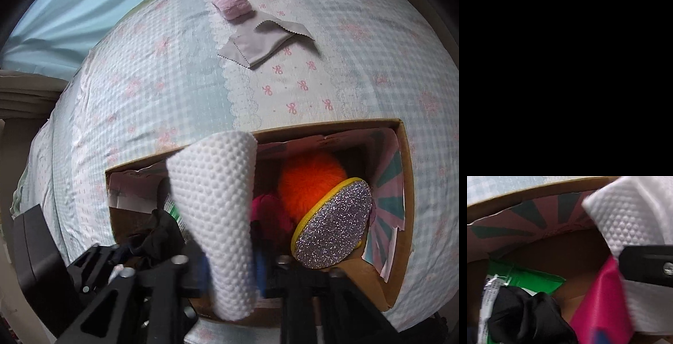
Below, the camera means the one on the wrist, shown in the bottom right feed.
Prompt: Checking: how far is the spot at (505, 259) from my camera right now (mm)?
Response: Roughly 190 mm from the viewpoint.

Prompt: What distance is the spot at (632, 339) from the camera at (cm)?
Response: Depth: 18.2 cm.

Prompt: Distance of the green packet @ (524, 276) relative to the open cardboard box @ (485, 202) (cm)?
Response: Roughly 7.8 cm.

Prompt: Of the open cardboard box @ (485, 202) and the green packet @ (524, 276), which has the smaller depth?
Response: The open cardboard box is closer.

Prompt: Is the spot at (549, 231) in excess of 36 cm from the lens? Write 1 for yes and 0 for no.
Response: 0

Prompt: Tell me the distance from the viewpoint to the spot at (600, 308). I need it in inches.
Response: Estimated at 5.9 in.

